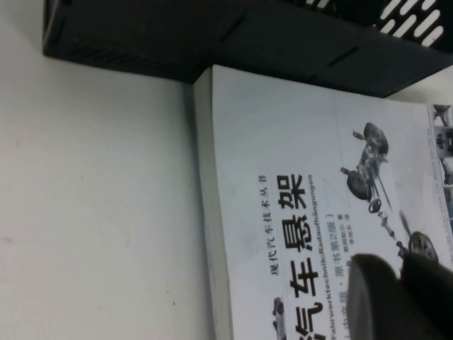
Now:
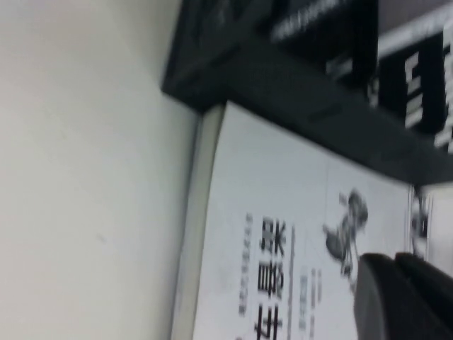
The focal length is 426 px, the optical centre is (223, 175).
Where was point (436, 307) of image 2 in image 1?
on the gripper
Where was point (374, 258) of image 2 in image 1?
on the gripper
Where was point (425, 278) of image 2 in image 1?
on the gripper
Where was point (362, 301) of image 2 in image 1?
on the gripper
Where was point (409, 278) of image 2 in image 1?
on the gripper
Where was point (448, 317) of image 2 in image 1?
on the gripper
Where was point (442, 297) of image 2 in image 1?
on the gripper
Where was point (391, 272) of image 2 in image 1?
on the gripper
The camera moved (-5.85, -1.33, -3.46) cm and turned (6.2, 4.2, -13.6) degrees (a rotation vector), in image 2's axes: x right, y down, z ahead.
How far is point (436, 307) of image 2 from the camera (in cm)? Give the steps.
Match in image 1: it moves with the camera, so can't triangulate
Estimated depth ≈ 8.8 cm
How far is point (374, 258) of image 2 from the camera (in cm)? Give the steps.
Match in image 1: it moves with the camera, so can't triangulate
Estimated depth ≈ 10.6 cm
